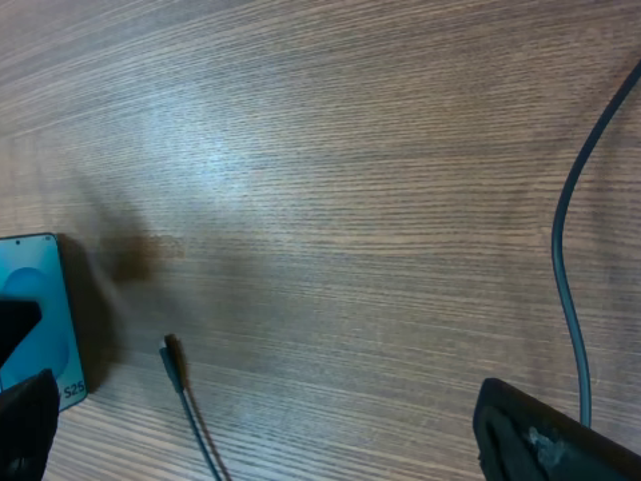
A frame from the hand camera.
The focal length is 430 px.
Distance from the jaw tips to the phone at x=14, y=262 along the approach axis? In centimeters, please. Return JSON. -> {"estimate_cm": 22}
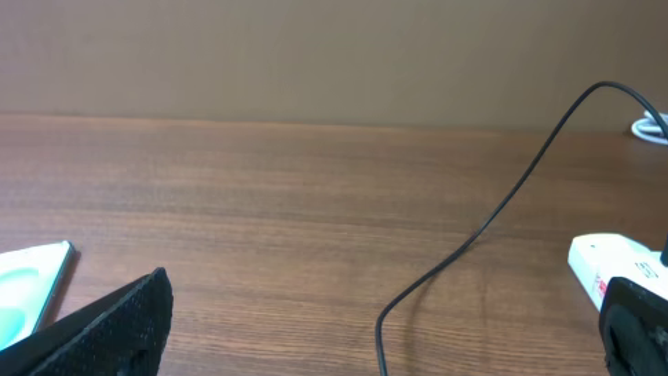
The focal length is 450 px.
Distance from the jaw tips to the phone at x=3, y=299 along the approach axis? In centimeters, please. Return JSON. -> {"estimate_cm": 17}
